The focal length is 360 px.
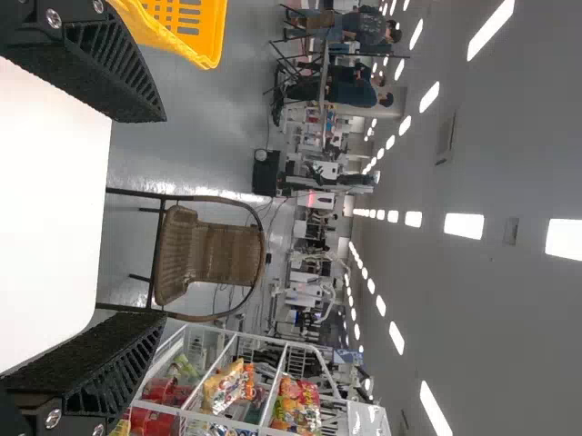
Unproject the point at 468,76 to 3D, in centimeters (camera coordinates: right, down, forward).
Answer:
(239.0, -192.4, 489.4)

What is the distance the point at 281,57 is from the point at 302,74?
1.24 meters

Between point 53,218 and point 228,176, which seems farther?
point 228,176

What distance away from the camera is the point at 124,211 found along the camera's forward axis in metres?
1.85

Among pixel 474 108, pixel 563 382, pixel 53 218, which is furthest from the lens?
pixel 474 108

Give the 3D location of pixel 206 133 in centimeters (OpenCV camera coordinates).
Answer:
(-69.7, -65.1, 283.2)

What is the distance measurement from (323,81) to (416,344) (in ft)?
14.16

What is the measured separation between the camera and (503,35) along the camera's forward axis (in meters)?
3.98

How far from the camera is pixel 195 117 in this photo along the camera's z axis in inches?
101.40

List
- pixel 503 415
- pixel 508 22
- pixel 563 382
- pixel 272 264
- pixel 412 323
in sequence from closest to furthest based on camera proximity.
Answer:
pixel 563 382 → pixel 503 415 → pixel 508 22 → pixel 412 323 → pixel 272 264

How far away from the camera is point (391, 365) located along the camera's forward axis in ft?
23.41

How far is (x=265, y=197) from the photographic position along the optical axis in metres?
5.40

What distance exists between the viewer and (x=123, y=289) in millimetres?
1928

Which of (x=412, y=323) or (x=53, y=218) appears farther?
(x=412, y=323)

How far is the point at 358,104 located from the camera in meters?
5.92

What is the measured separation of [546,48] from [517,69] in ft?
1.56

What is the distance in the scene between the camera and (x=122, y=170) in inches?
70.27

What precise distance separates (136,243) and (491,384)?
3.31m

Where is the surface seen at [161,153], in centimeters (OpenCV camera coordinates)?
(-80.5, -37.5, 215.4)

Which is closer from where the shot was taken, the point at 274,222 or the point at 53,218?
the point at 53,218

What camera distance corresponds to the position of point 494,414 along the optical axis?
317.4 centimetres

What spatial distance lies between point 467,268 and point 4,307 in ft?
14.54

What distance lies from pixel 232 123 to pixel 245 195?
3.530ft
